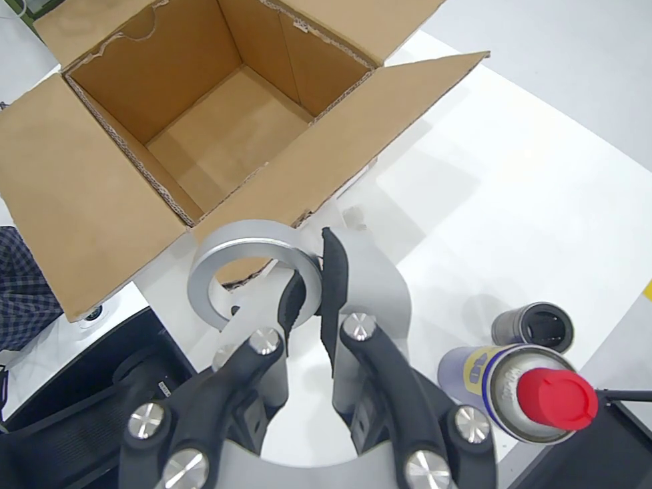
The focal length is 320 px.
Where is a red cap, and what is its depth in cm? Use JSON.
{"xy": [524, 393], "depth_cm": 18.8}
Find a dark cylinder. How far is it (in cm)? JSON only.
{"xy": [534, 324], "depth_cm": 30.7}
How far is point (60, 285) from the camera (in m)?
0.262
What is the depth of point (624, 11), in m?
1.294
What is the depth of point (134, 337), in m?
0.757
